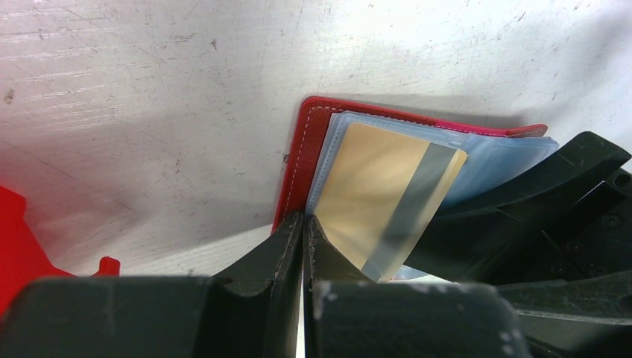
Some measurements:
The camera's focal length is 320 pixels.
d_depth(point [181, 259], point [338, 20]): 3 centimetres
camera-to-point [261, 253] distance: 9 centimetres
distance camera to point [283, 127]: 12 centimetres
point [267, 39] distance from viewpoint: 10 centimetres
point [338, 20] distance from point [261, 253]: 8 centimetres
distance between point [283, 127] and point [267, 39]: 3 centimetres
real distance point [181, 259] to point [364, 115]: 10 centimetres
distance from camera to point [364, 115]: 13 centimetres
